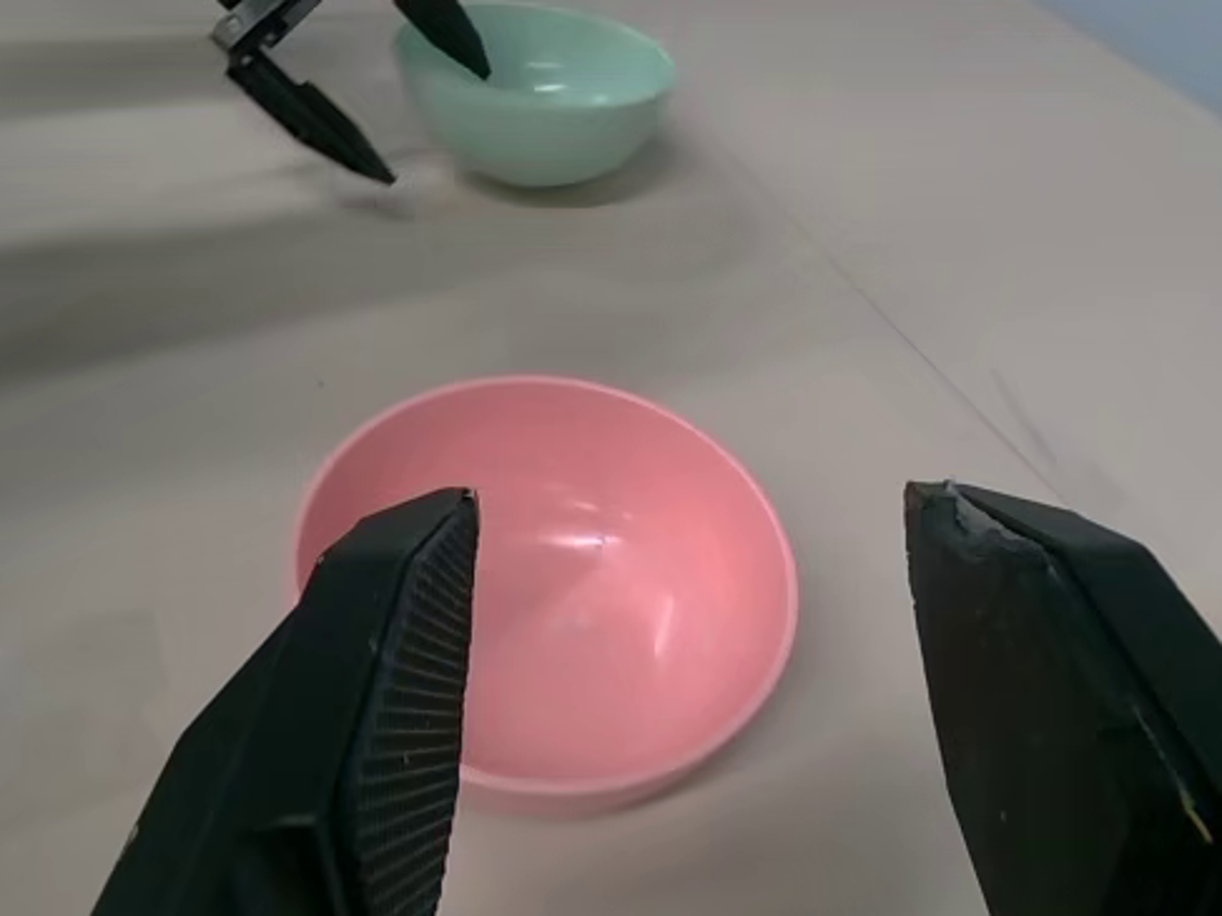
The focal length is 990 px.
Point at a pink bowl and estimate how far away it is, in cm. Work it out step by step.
Pixel: (553, 573)
Edge pixels: (409, 401), (716, 749)
Size in the image = √((716 - 409)² + (749 - 401)²) = 464 px
Physical size ≈ 13.1 cm
Depth = focal length · physical size / size in the image = 990 · 13.1 / 464 = 28.0 cm
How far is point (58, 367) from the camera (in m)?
0.349
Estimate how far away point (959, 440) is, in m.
0.393
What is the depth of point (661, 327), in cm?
41.3
